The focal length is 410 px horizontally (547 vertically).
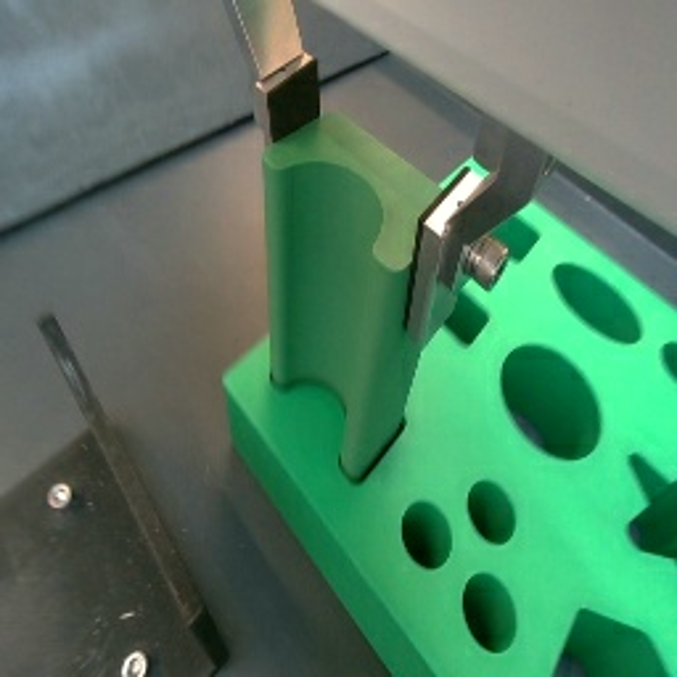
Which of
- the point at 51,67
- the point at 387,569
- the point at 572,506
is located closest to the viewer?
the point at 387,569

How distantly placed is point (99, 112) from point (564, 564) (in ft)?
1.258

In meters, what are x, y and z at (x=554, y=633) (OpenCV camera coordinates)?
(0.088, 0.088, 0.162)

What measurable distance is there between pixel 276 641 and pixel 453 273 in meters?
0.156

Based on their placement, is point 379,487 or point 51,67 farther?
point 51,67

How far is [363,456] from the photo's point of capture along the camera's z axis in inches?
6.77

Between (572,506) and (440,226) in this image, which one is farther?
(572,506)

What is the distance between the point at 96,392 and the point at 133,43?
0.751 ft

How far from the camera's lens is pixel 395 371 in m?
0.146

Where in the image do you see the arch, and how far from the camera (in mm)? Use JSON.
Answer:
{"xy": [331, 292], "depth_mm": 164}

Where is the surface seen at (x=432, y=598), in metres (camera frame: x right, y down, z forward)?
(0.040, 0.078, 0.163)

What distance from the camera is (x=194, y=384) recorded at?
0.255 m

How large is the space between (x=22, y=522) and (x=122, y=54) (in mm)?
277

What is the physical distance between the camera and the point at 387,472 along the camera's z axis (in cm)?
18.7

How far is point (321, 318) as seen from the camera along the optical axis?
0.573 feet

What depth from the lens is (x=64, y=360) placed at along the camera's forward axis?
18.0cm

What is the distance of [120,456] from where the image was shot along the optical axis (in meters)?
0.171

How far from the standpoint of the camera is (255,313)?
0.940 feet

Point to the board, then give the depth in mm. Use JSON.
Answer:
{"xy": [345, 543], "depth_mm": 170}
